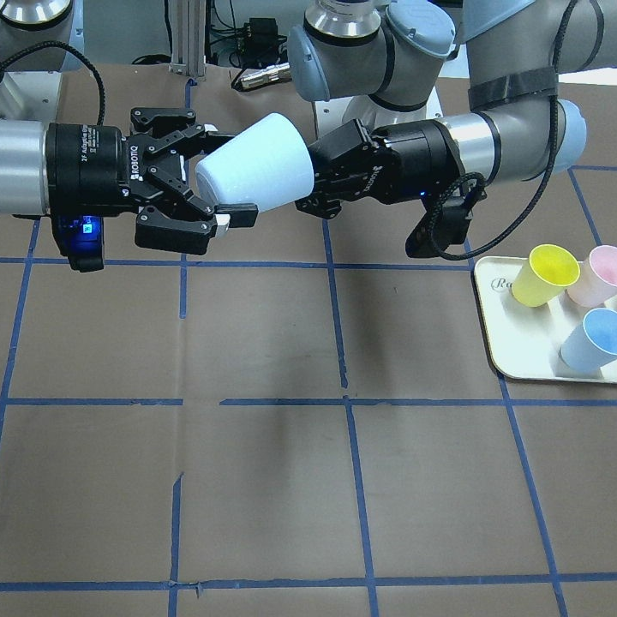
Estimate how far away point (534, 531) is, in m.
0.79
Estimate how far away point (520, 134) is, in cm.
57.0
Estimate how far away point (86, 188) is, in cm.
47.5
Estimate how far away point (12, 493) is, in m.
0.78
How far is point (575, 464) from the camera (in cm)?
83.3
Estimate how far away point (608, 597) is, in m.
0.75
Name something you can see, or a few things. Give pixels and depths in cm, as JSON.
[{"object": "black power adapter", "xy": [260, 44], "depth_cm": 222.2}, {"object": "yellow plastic cup", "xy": [542, 278], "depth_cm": 89.9}, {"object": "aluminium frame post", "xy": [188, 17], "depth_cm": 109.4}, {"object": "pink plastic cup", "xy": [608, 270], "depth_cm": 94.3}, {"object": "cream plastic tray", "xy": [524, 343], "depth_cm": 91.8}]
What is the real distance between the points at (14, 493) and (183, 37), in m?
0.85
